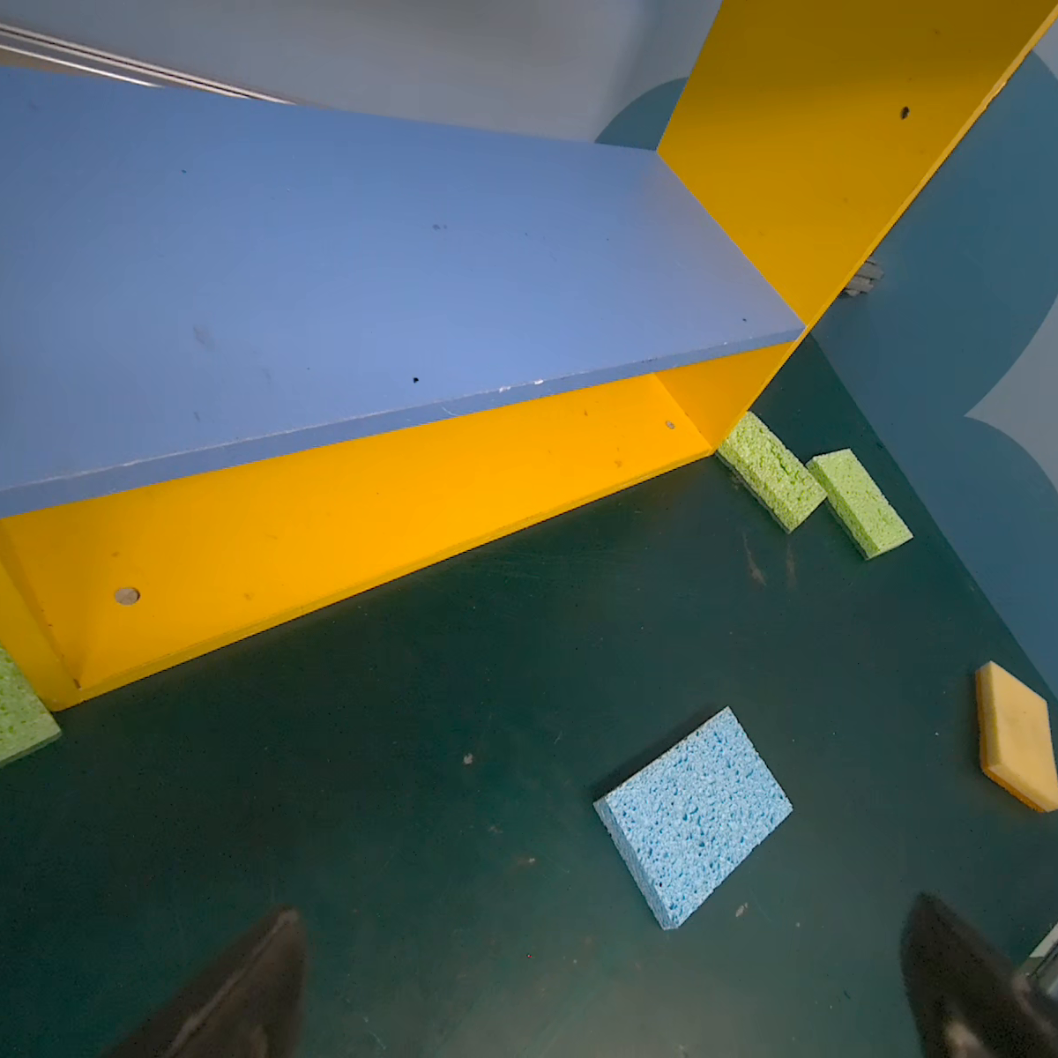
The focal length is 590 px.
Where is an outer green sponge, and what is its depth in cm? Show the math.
Pixel: (860, 502)
Edge pixels: (823, 454), (891, 549)
Span in the image = sqrt((891 - 823)^2 + (549 - 454)^2) = 117 px
True span ≈ 11.3 cm
Depth = focal length * true span / span in the image = 590 * 11.3 / 117 = 57.0 cm
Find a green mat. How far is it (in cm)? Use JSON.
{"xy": [413, 733], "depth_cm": 32.6}
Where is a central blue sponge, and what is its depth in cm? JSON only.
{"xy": [694, 815], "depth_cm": 35.9}
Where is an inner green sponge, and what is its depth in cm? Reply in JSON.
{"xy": [769, 471], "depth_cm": 56.4}
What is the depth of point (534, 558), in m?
0.419
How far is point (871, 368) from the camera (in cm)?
76.8
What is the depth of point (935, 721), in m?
0.527
